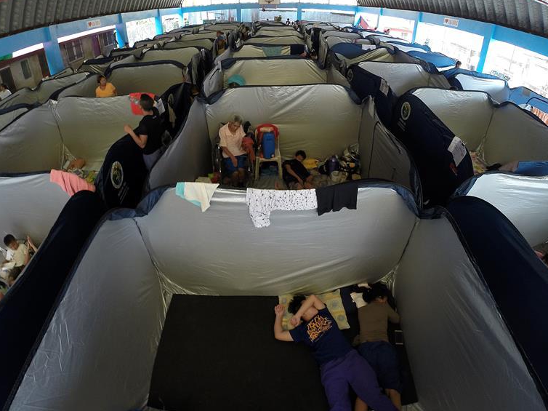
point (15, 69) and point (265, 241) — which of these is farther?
point (15, 69)

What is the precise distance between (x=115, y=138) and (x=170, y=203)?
2.76 m

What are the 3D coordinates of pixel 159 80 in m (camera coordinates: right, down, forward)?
(-2.11, -2.31, 5.97)

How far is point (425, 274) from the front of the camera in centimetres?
250

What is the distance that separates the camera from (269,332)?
2.90m

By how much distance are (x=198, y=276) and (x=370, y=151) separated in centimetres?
276

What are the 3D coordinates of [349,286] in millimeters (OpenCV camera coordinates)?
(706, 745, 3081)

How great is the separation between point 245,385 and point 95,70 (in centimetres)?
676

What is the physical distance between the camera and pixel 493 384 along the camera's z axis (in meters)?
1.73

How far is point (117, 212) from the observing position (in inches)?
95.0

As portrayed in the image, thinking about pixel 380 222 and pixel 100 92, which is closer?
pixel 380 222

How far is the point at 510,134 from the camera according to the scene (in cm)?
434

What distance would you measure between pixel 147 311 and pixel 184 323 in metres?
0.37

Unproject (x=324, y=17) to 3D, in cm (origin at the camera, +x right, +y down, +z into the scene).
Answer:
(357, -1332, 2264)

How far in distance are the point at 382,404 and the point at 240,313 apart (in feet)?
4.34

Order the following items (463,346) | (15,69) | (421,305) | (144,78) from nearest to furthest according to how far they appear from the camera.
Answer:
(463,346) < (421,305) < (144,78) < (15,69)

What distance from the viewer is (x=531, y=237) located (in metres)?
3.25

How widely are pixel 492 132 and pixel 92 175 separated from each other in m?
5.66

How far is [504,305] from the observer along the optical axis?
1822 mm

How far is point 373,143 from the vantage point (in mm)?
4218

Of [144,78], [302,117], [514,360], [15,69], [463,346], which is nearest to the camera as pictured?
[514,360]

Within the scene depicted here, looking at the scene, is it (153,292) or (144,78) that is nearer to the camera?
(153,292)

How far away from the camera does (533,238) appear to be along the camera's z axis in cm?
326
